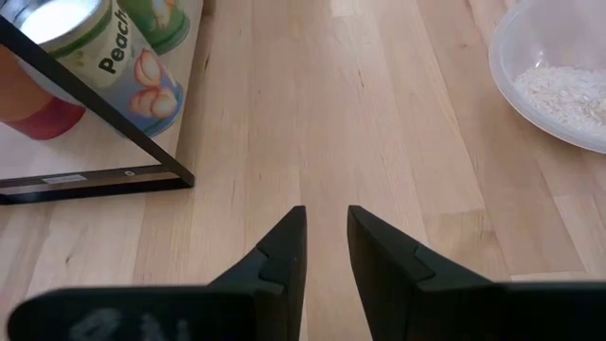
| the grey lid at (49, 18) offset from fingertips | 156 mm to the left, 75 mm up and 99 mm forward. |
| the can at (82, 29) offset from fingertips | 133 mm to the left, 69 mm up and 92 mm forward. |
